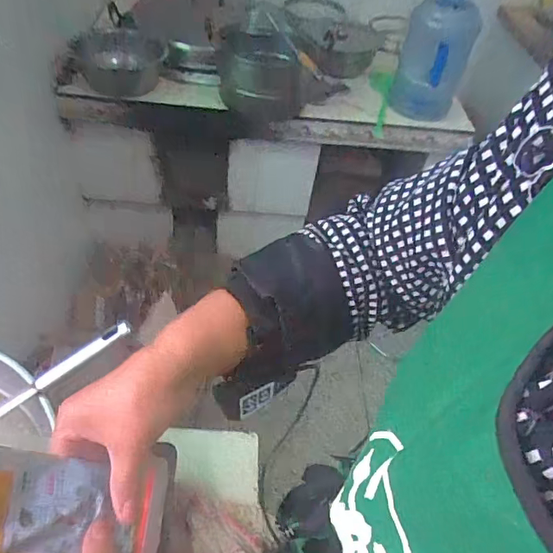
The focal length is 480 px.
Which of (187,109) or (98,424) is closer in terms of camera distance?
(98,424)

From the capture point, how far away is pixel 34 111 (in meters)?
1.576

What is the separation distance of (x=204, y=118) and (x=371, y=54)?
0.623 meters

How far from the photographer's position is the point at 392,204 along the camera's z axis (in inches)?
14.23

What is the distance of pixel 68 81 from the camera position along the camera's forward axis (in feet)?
5.246

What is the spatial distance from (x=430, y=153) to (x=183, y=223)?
37.15 inches

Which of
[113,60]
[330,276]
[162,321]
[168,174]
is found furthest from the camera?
[168,174]

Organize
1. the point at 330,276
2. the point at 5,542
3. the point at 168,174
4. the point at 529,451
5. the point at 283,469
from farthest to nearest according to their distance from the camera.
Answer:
1. the point at 168,174
2. the point at 283,469
3. the point at 330,276
4. the point at 5,542
5. the point at 529,451

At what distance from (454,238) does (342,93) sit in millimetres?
1627

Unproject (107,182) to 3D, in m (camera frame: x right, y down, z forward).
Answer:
(-0.636, -0.334, 1.854)

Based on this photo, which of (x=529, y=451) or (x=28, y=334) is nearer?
(x=529, y=451)

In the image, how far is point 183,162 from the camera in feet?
6.049

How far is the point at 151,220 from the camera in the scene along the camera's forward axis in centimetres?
197.0

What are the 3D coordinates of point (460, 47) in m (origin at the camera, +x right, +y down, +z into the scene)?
(0.526, -0.642, 1.559)

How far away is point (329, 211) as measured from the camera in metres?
1.879

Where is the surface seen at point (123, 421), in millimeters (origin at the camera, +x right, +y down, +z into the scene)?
(-99, 94, 296)

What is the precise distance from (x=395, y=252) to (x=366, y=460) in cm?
14.9

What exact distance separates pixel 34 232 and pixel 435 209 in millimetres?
1872

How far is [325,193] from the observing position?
72.22 inches

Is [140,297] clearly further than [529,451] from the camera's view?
Yes

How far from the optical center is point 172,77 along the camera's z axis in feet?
5.604

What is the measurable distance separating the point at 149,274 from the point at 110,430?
5.001 feet

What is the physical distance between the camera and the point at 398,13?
2.266m
